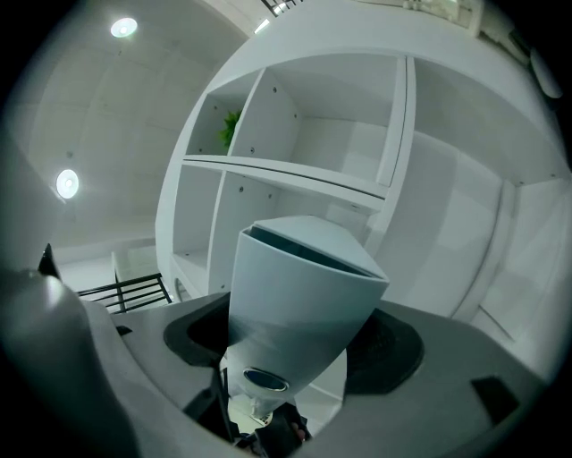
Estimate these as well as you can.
The z-distance from the camera to point (335, 211) is 15.3 in.
The z-distance from the camera to point (244, 305) is 2.4 in.
The z-distance from the camera to point (239, 179) is 12.5 in.
The z-distance from the camera to point (326, 181) is 7.0 in.
The z-distance from the camera to point (240, 190) is 13.2 in.
